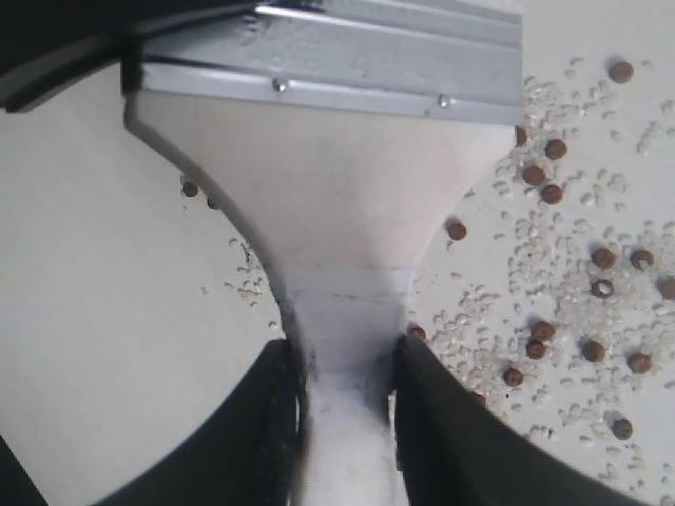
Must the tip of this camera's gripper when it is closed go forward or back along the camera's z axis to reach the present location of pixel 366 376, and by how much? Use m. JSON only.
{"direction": "back", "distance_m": 0.019}

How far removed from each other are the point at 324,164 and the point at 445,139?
24 millimetres

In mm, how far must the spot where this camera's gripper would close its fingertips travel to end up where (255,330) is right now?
146

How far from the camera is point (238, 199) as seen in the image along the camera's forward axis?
90 mm

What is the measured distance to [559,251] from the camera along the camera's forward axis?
0.207 metres

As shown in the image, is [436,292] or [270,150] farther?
[436,292]

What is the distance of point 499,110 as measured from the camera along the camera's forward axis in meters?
0.102

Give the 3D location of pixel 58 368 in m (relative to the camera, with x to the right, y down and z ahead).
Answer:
(-0.162, 0.080, 0.307)

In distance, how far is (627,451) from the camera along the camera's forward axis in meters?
0.207

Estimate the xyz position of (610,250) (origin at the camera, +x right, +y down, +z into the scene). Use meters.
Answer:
(0.105, 0.007, 0.201)

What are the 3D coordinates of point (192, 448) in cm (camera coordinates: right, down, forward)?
(-2.0, 3.1, 7.5)

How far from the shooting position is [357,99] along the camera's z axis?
9.2cm

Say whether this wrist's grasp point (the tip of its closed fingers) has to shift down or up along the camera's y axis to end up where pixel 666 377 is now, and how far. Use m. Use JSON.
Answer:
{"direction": "down", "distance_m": 0.022}

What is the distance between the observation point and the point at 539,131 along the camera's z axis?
0.676ft

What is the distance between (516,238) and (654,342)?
0.063 metres

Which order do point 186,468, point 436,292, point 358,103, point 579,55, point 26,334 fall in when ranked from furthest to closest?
point 26,334 > point 436,292 > point 579,55 > point 358,103 > point 186,468

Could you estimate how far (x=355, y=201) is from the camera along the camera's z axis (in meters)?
0.095

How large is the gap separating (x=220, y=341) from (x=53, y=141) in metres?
0.147

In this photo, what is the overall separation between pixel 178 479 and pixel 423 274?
16.9 cm

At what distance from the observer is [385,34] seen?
94 millimetres

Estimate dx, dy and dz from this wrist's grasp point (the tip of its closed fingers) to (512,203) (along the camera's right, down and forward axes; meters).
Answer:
(0.070, -0.045, 0.092)

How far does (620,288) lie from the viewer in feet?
0.660

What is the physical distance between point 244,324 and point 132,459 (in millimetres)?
111

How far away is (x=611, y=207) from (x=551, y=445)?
0.329 ft

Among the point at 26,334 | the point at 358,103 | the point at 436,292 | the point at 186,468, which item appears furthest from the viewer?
the point at 26,334

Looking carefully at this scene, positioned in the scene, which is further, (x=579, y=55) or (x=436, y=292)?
(x=436, y=292)
